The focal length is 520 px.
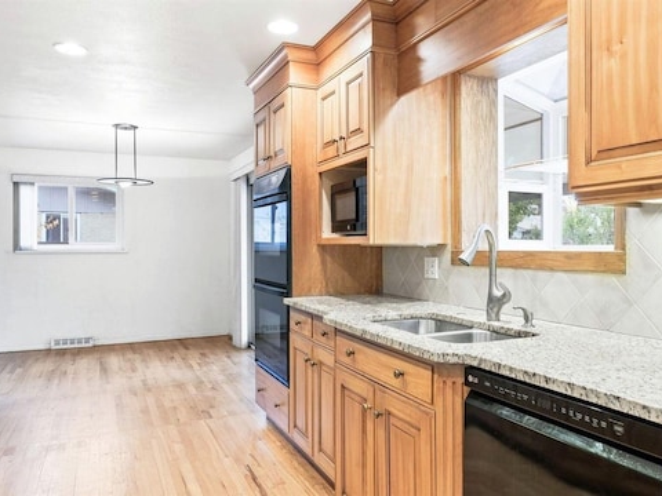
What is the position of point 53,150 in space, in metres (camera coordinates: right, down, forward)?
(-3.25, -1.14, 6.17)

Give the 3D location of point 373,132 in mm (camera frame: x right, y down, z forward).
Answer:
(207, -565, 2536)

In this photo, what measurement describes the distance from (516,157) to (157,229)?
16.6 ft

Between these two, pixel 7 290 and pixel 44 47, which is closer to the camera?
pixel 44 47

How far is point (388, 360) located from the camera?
1.95 metres

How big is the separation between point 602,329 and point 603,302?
10 cm

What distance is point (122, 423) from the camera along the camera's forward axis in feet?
11.9

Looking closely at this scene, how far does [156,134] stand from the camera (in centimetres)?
530

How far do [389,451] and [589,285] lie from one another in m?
0.98

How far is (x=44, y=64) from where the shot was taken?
3275mm

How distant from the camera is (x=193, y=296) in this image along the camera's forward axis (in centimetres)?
678

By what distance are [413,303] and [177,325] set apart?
15.4ft

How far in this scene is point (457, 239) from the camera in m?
2.68

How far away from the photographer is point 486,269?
2.47 meters

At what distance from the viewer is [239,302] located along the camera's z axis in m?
6.31

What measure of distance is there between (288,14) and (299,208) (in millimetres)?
1060

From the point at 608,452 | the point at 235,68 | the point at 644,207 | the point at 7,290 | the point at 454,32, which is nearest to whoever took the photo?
the point at 608,452

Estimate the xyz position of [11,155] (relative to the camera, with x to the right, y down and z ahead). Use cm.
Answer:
(-363, -106, 600)

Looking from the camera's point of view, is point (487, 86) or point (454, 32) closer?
point (454, 32)

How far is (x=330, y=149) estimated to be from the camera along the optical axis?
2953 mm

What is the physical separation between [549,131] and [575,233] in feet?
1.74

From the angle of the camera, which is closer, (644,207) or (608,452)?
(608,452)

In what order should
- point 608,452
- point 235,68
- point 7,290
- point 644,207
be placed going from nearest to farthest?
point 608,452 < point 644,207 < point 235,68 < point 7,290
